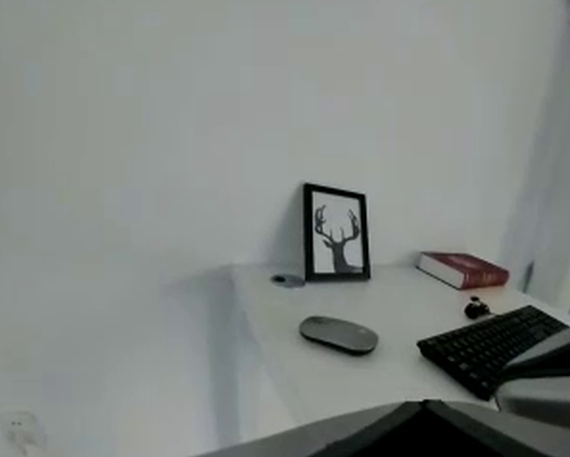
the mouse near x=338, y=336 camera range	36.7 cm
the spot at pixel x=212, y=56 depth from viewpoint	51.2 cm
the spot at pixel x=440, y=187 depth	74.3 cm
closest between the spot at pixel x=331, y=0 and the spot at pixel x=202, y=427	The spot at pixel x=331, y=0
viewer distance to the spot at pixel x=292, y=191	62.3 cm
